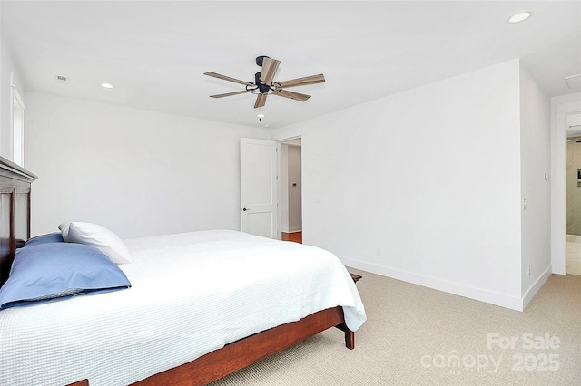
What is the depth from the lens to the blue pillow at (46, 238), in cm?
194.2
